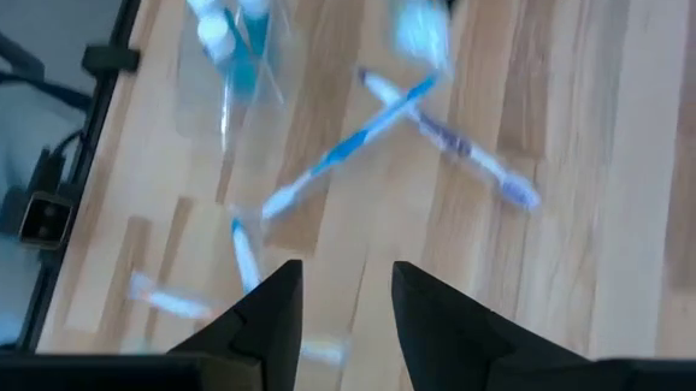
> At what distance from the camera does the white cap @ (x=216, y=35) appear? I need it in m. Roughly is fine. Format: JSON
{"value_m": 0.27}
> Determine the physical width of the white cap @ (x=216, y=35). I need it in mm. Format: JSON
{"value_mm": 22}
